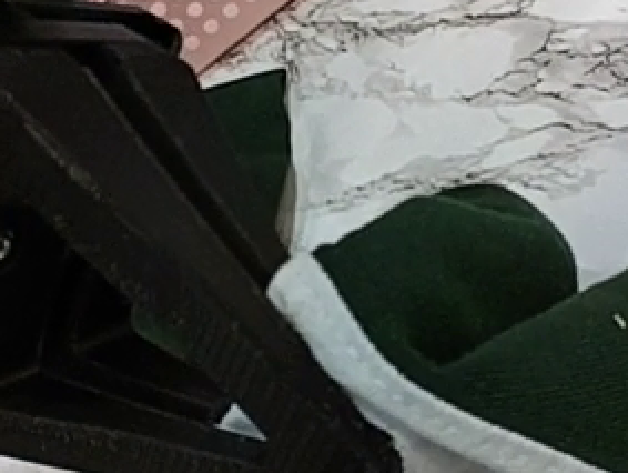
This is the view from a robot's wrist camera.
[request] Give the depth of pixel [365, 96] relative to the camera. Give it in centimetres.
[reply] 36.0 centimetres.
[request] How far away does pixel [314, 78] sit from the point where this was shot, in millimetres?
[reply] 390 millimetres.
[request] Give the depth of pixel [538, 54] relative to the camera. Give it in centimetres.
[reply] 31.3 centimetres.
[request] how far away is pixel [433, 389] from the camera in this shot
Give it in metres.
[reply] 0.096 metres.
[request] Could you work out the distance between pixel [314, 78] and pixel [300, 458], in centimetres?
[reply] 31.1 centimetres.
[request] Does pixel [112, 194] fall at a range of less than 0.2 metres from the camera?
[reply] Yes.
